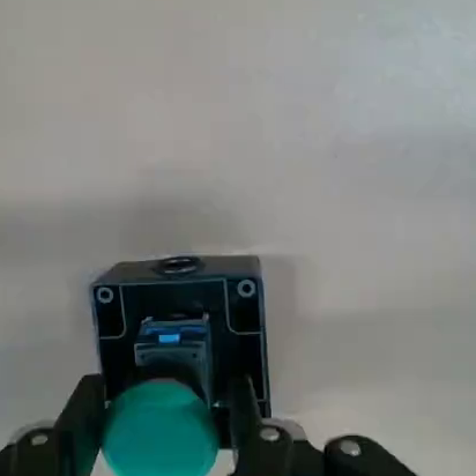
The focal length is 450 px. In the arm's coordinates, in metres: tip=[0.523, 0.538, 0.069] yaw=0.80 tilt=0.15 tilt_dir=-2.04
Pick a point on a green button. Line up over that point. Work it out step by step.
Green button: at (162, 438)
Going straight down, the gripper lands at: (168, 390)
Error right in the picture ≈ 0.003 m
Error up in the picture ≈ -0.003 m
Picture right, in the arm's axes = (cos(yaw), sin(yaw)) = (cos(0.80), sin(0.80)) = (0.697, 0.717)
Picture up, in the arm's axes = (-sin(yaw), cos(yaw)) = (-0.717, 0.697)
Move = error right × picture right + error up × picture up = 0.003 × (0.697, 0.717) + (-0.003) × (-0.717, 0.697) = (0.004, 0.000) m
Goal = tip + move = (0.523, 0.538) + (0.004, 0.000) = (0.527, 0.538) m
Distance to move = √(0.004² + 0.000²) = 0.004 m
Already lined up (within 0.02 m)? 0.004 < 0.02, so yes
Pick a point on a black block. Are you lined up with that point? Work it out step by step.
Black block: at (180, 291)
Going straight down, the gripper lands at: (168, 390)
Error right in the picture ≈ 0.000 m
Error up in the picture ≈ 0.028 m
Picture right, in the arm's axes = (cos(yaw), sin(yaw)) = (cos(0.80), sin(0.80)) = (0.697, 0.717)
Picture up, in the arm's axes = (-sin(yaw), cos(yaw)) = (-0.717, 0.697)
Move = error right × picture right + error up × picture up = 0.000 × (0.697, 0.717) + 0.028 × (-0.717, 0.697) = (-0.020, 0.020) m
Goal = tip + move = (0.523, 0.538) + (-0.020, 0.020) = (0.503, 0.558) m
Distance to move = √((-0.020)² + 0.020²) = 0.028 m
Lined up (within 0.02 m)? 0.028 ≥ 0.02, so no
